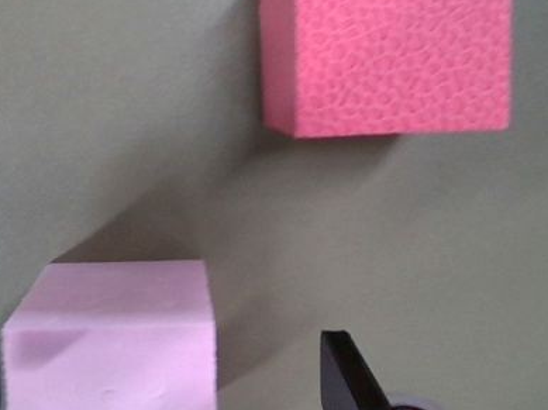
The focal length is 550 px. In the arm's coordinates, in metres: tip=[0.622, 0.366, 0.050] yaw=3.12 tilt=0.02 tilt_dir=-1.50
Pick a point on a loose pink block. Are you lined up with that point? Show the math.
Loose pink block: at (114, 375)
Where the gripper would land: (160, 343)
Error right in the image ≈ -0.014 m
Error up in the image ≈ -0.007 m
Image right, in the arm's axes = (cos(yaw), sin(yaw)) = (cos(3.12), sin(3.12)) = (-1.000, 0.022)
Image up, in the arm's axes = (-sin(yaw), cos(yaw)) = (-0.022, -1.000)
Move = error right * image right + error up * image up = -0.014 * (-1.000, 0.022) + (-0.007) * (-0.022, -1.000) = (0.014, 0.007) m
New position = tip + move = (0.622, 0.366) + (0.014, 0.007) = (0.636, 0.373) m
Distance to move = sqrt(0.014^2 + 0.007^2) = 0.016 m
Lined up (within 0.02 m)? 0.016 < 0.02, so yes
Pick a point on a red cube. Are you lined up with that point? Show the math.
Red cube: at (392, 21)
Where the gripper would land: (160, 343)
Error right in the image ≈ 0.065 m
Error up in the image ≈ 0.093 m
Image right, in the arm's axes = (cos(yaw), sin(yaw)) = (cos(3.12), sin(3.12)) = (-1.000, 0.022)
Image up, in the arm's axes = (-sin(yaw), cos(yaw)) = (-0.022, -1.000)
Move = error right * image right + error up * image up = 0.065 * (-1.000, 0.022) + 0.093 * (-0.022, -1.000) = (-0.067, -0.092) m
New position = tip + move = (0.622, 0.366) + (-0.067, -0.092) = (0.555, 0.274) m
Distance to move = sqrt((-0.067)^2 + (-0.092)^2) = 0.114 m
Lined up (within 0.02 m)? 0.114 >= 0.02, so no
